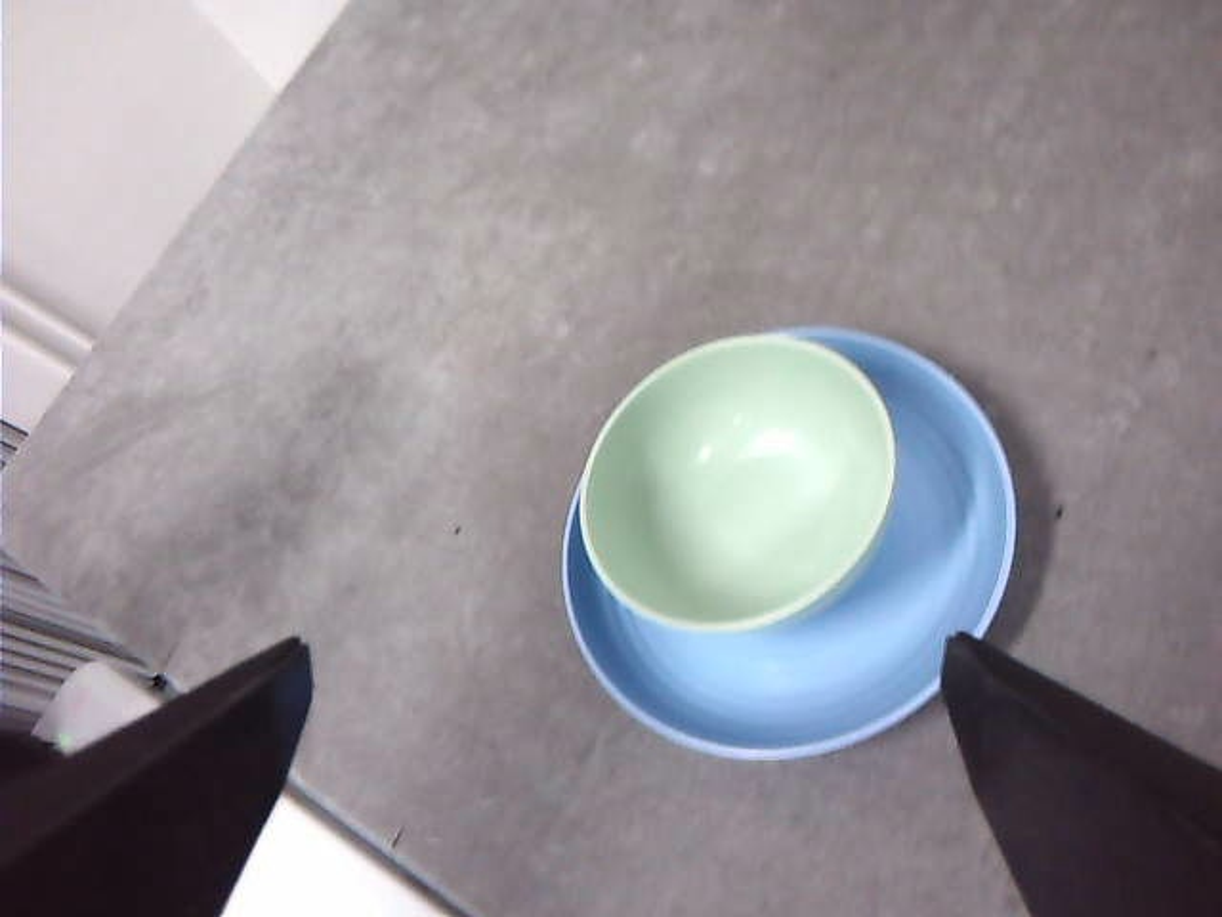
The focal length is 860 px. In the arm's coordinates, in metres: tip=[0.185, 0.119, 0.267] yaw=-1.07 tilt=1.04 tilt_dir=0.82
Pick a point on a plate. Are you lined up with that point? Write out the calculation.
Plate: at (804, 686)
Spot straight below the gripper: (950, 891)
Offset right in the picture ≈ -0.041 m
Offset up in the picture ≈ 0.076 m
Picture right, in the arm's axes = (cos(yaw), sin(yaw)) = (cos(-1.07), sin(-1.07)) = (0.480, -0.877)
Picture up, in the arm's axes = (-sin(yaw), cos(yaw)) = (0.877, 0.480)
Move = offset right · picture right + offset up · picture up = -0.041 · (0.480, -0.877) + 0.076 · (0.877, 0.480) = (0.047, 0.072) m
Goal = tip + move = (0.185, 0.119) + (0.047, 0.072) = (0.232, 0.191) m
Distance to move = √(0.047² + 0.072²) = 0.086 m
Lined up (within 0.02 m)? 0.086 ≥ 0.02, so no
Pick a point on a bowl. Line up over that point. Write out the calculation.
Bowl: at (739, 476)
Spot straight below the gripper: (950, 891)
Offset right in the picture ≈ -0.059 m
Offset up in the picture ≈ 0.179 m
Picture right, in the arm's axes = (cos(yaw), sin(yaw)) = (cos(-1.07), sin(-1.07)) = (0.480, -0.877)
Picture up, in the arm's axes = (-sin(yaw), cos(yaw)) = (0.877, 0.480)
Move = offset right · picture right + offset up · picture up = -0.059 · (0.480, -0.877) + 0.179 · (0.877, 0.480) = (0.129, 0.138) m
Goal = tip + move = (0.185, 0.119) + (0.129, 0.138) = (0.314, 0.257) m
Distance to move = √(0.129² + 0.138²) = 0.189 m
Lined up to begin with (within 0.02 m)? 0.189 ≥ 0.02, so no
